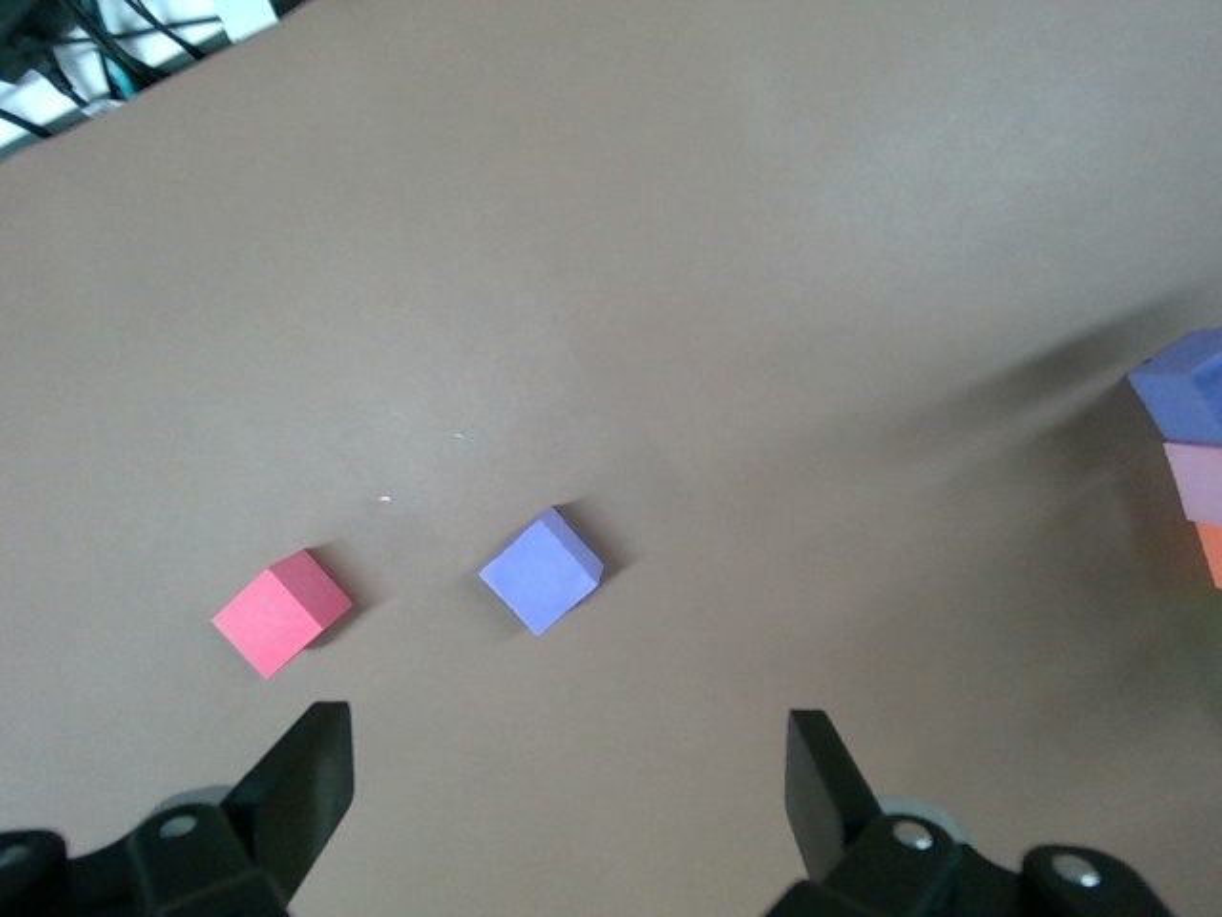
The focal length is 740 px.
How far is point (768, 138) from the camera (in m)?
0.538
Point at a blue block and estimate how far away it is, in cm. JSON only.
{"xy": [1177, 383], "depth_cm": 49.8}
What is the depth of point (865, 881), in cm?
9.4
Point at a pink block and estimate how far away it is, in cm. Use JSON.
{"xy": [291, 602], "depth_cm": 52.9}
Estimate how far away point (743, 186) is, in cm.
54.3
